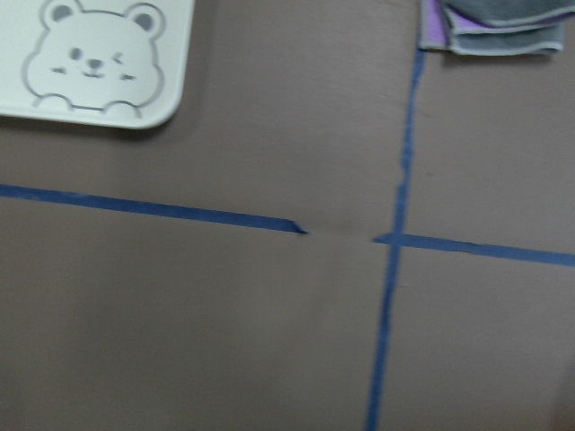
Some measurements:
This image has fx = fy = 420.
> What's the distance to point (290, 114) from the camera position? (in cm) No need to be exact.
35 centimetres.
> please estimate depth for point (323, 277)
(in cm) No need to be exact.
34 centimetres.
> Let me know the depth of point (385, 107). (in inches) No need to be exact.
14 inches.
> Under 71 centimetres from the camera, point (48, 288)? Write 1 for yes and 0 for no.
1
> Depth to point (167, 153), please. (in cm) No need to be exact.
34 centimetres.
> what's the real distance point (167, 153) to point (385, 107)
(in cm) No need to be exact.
19 centimetres.
